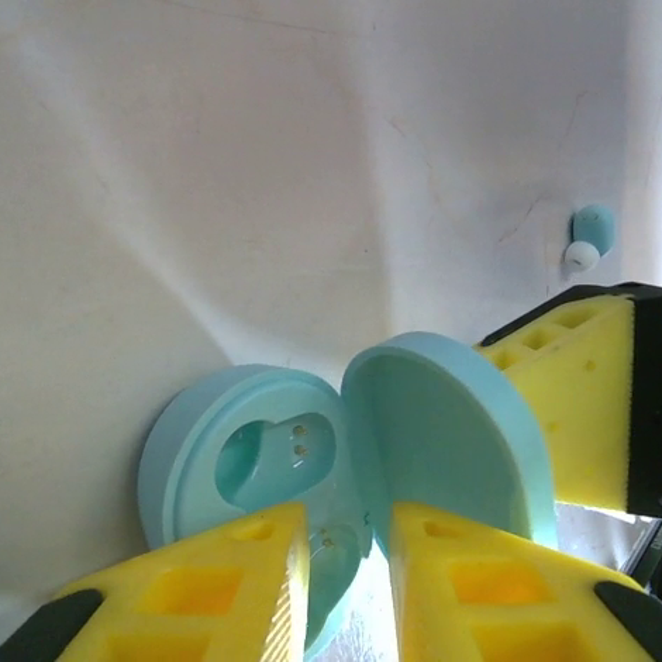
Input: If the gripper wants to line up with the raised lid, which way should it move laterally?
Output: Right
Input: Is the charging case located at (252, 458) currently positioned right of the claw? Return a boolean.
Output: False
